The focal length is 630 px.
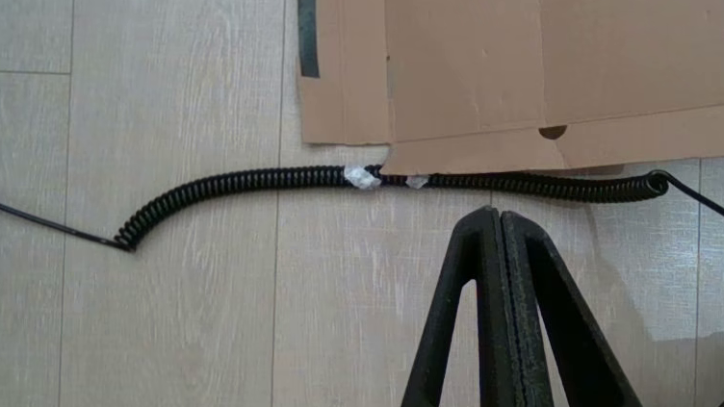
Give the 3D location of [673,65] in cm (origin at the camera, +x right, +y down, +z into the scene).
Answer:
(25.7, -11.5, 49.8)

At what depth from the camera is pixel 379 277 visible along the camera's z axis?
0.613 meters

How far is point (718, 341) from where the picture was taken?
1.857 feet

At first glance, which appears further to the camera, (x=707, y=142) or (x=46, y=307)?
(x=46, y=307)

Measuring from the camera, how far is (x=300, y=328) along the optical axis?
0.619 m

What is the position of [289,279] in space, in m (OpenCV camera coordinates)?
(-0.070, 0.075, 0.624)

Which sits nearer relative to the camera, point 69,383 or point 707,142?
point 707,142

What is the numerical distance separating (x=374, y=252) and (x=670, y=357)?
12.20 inches

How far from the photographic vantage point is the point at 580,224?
0.594m

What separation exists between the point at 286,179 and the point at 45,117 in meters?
0.250

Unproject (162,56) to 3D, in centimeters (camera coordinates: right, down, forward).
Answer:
(-19.3, -14.3, 65.9)

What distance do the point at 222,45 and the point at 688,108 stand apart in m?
0.439

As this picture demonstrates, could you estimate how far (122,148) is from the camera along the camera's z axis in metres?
0.656

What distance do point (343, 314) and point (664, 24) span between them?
1.278ft

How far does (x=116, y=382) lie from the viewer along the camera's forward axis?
63.8 cm

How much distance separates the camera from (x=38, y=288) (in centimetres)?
65.5

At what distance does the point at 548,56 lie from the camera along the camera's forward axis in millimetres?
560

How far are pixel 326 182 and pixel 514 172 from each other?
0.585ft

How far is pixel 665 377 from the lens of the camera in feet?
1.867

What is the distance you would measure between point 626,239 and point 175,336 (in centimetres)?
45.3

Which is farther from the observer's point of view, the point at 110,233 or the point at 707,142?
the point at 110,233
